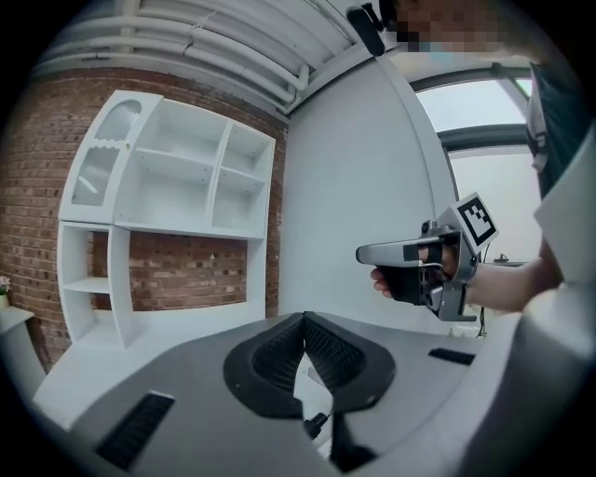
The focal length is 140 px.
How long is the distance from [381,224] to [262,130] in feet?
4.026

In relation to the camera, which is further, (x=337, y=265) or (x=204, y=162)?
(x=337, y=265)

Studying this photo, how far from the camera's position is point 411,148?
50.3 cm

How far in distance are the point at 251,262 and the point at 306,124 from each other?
4.044 ft

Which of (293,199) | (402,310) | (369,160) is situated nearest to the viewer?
(402,310)

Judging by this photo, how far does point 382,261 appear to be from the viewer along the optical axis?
0.161 m

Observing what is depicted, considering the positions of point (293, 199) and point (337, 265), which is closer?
point (337, 265)

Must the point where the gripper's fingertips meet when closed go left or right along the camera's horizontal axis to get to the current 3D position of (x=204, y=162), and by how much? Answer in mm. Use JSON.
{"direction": "left", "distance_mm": 440}

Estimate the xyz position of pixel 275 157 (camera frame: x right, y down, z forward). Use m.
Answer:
(-0.209, -0.718, 1.155)

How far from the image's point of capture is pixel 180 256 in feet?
2.244

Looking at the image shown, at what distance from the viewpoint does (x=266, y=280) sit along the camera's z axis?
1.098 metres

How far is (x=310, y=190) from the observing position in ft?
3.188

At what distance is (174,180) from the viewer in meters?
0.601

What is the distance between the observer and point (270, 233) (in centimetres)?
112.4

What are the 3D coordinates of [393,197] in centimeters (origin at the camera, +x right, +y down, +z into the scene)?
(44.9, -19.3, 58.0)

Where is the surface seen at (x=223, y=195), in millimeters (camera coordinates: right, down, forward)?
(-466, -268, 802)

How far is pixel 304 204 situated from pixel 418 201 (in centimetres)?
69.9

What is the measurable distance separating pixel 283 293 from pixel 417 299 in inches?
41.68

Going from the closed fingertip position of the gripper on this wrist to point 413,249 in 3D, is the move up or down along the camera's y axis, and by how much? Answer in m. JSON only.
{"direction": "up", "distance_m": 0.040}

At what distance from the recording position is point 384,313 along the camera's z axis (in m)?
0.551

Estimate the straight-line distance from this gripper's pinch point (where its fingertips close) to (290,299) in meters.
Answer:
1.032

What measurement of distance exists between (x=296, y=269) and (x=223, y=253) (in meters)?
0.526

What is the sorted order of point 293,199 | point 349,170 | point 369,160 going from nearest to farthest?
1. point 369,160
2. point 349,170
3. point 293,199

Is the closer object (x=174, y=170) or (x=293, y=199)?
(x=174, y=170)

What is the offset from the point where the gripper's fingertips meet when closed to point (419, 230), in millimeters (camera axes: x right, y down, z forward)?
(506, -84, 380)

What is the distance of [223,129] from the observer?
64.1cm

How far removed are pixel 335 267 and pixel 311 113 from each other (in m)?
1.318
